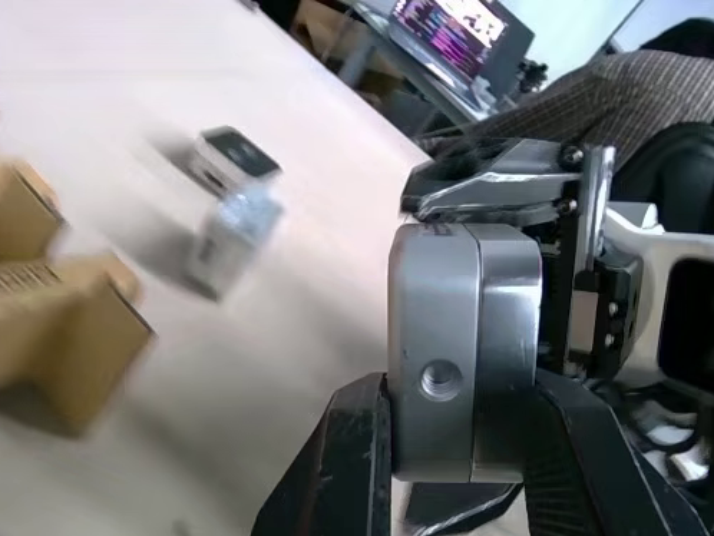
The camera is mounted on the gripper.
How long is the small silver-grey block, as best you can tell (centimetres)? Roughly is fine. Digits only.
Answer: 4
Could a parallel gripper set to 1 centimetre close around the small silver-grey block?
Answer: nope
Compare the depth of the person and the small silver-grey block; which is closer to the camera?
Answer: small silver-grey block
